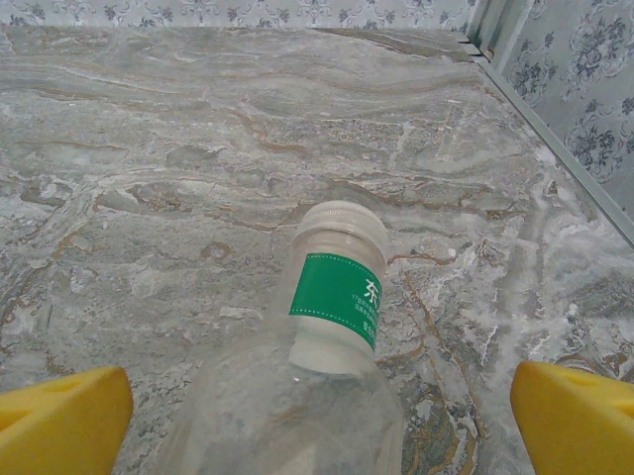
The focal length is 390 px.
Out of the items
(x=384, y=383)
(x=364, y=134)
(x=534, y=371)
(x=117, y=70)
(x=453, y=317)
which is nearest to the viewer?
(x=534, y=371)

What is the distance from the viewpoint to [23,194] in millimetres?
209

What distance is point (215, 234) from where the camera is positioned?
7.97 inches

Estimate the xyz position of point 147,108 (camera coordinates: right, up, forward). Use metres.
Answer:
(-0.119, 0.091, 0.268)

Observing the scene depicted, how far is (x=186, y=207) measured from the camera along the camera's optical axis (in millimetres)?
213

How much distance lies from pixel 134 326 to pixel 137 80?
0.682ft

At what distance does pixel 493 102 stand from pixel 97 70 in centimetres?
31.3

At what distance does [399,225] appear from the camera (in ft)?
0.71

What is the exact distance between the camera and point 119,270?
7.24 inches

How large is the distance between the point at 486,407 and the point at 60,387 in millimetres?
150

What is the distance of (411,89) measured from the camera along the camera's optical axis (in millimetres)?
313

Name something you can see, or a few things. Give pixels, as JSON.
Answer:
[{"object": "clear green-banded bottle", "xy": [327, 326]}]

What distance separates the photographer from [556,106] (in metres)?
0.37

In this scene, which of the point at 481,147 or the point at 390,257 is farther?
the point at 481,147

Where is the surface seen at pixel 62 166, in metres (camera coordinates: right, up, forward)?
(-0.150, 0.042, 0.225)

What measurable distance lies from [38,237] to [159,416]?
116mm

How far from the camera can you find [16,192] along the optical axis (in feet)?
0.69

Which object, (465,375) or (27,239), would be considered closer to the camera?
(465,375)
